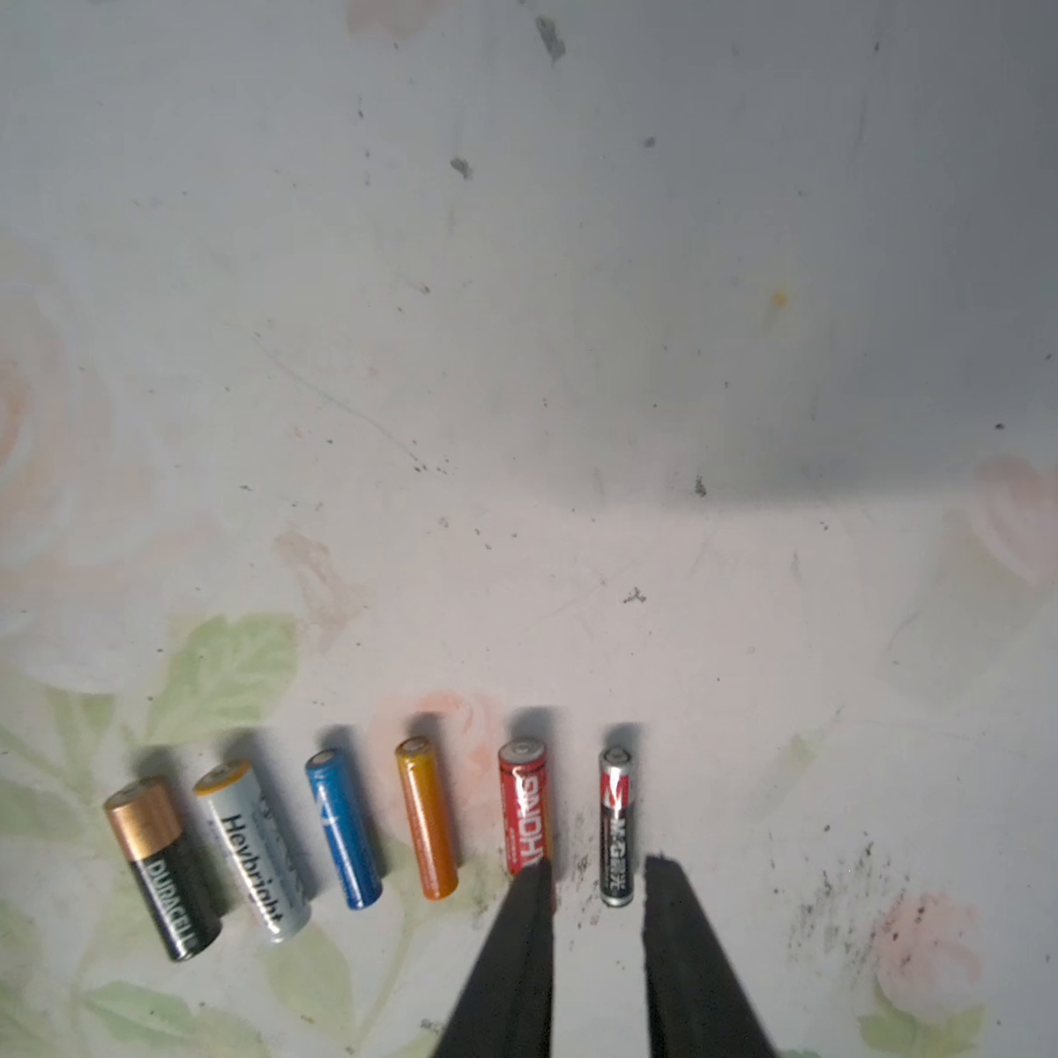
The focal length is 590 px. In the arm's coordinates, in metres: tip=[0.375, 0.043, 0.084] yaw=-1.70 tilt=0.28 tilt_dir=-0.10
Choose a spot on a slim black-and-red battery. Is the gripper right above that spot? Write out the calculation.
Slim black-and-red battery: pixel (614, 762)
Where the gripper would land: (585, 685)
Error right in the image ≈ 0.008 m
Error up in the image ≈ -0.018 m
Image right, in the arm's axes = (cos(yaw), sin(yaw)) = (cos(-1.70), sin(-1.70)) = (-0.129, -0.992)
Image up, in the arm's axes = (-sin(yaw), cos(yaw)) = (0.992, -0.129)
Move = error right × image right + error up × image up = 0.008 × (-0.129, -0.992) + (-0.018) × (0.992, -0.129) = (-0.019, -0.006) m
New position = tip + move = (0.375, 0.043) + (-0.019, -0.006) = (0.356, 0.037) m
Distance to move = √((-0.019)² + (-0.006)²) = 0.01992 m
Lined up (within 0.02 m)? 0.01992 < 0.02, so yes
